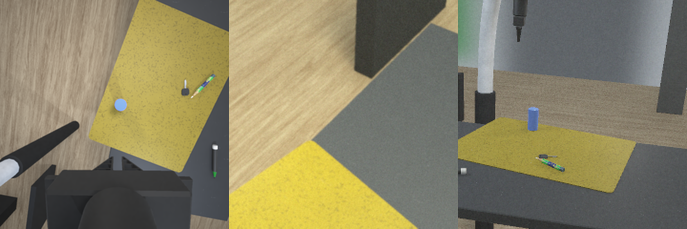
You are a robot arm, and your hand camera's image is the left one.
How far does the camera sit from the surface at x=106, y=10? 105.5cm
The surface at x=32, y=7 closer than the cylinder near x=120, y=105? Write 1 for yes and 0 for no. 0
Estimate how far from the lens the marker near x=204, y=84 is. 42.1cm
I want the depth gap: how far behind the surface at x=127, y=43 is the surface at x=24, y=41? 67.2cm
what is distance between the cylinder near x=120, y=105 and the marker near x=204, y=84 29.7cm
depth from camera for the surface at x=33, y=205 93.3cm
